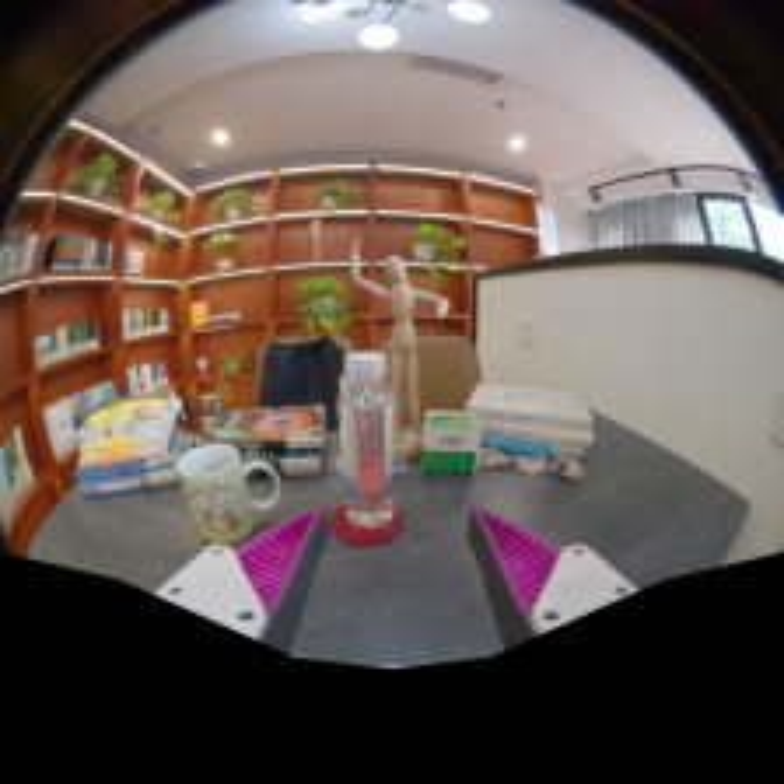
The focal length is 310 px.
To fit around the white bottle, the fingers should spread 0.049 m.
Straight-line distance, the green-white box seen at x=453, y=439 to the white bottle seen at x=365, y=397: 0.193 m.
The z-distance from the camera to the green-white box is 0.431 m.
